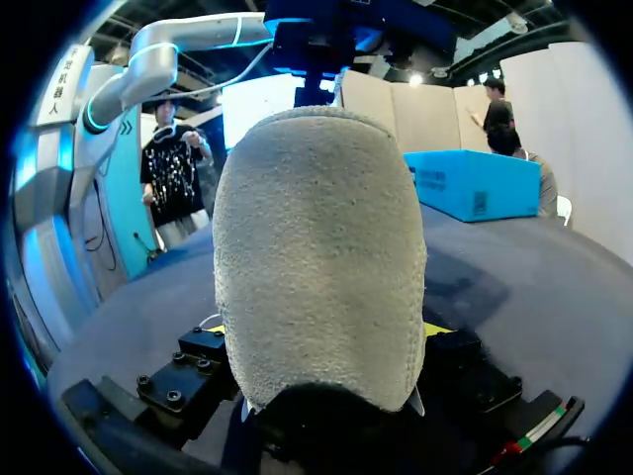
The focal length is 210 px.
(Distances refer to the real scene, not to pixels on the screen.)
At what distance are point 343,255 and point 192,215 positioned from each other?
1483 millimetres

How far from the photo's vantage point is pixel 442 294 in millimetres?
169

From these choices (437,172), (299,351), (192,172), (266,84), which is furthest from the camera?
(266,84)

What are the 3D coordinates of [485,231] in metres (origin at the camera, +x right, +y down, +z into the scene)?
(0.273, -0.022, 0.295)

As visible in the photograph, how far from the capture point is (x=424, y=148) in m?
1.98

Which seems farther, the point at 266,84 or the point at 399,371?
the point at 266,84

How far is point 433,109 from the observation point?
180.4 cm

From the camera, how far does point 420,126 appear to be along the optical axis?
1.90 metres

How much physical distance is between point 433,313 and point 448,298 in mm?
27

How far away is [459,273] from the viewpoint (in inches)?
7.66

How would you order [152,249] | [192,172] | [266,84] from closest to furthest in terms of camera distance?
1. [192,172]
2. [266,84]
3. [152,249]

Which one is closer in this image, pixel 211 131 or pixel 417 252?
pixel 417 252

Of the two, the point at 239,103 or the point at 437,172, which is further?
the point at 239,103

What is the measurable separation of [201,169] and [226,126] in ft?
2.58

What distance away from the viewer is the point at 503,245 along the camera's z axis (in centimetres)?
23.4

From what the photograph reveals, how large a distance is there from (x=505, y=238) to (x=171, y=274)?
542mm

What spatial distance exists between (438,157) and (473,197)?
0.13m

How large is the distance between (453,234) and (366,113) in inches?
72.76

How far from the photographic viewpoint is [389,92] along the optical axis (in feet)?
5.79

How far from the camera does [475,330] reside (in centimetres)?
12.0

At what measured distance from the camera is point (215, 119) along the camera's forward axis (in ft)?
5.95

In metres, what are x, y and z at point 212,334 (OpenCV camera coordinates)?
(-0.053, 0.041, 0.076)

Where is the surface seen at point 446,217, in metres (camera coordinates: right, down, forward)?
(0.243, -0.055, 0.388)
